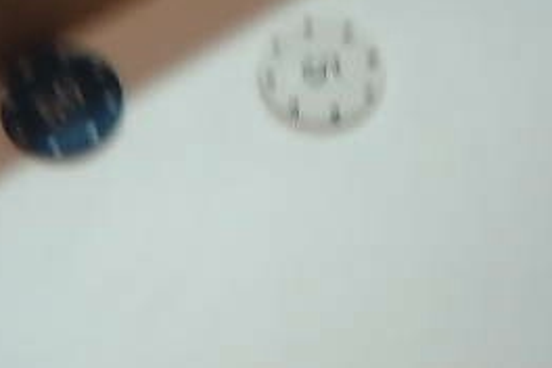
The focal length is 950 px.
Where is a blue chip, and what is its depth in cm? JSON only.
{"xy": [61, 99], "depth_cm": 29.0}
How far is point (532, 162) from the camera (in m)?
0.27
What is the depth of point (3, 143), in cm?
28.7
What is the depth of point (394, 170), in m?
0.28
